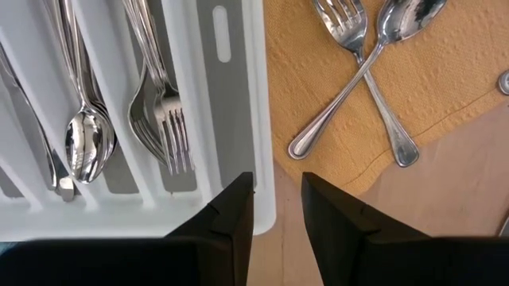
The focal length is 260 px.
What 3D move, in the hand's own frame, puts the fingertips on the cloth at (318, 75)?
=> 1.7 inches right, 1.2 inches up and 5.0 inches forward.
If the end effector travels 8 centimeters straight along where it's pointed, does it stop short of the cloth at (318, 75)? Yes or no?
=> Yes.
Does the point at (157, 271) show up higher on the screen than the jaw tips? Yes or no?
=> No.
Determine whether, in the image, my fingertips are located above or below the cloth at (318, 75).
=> Below.
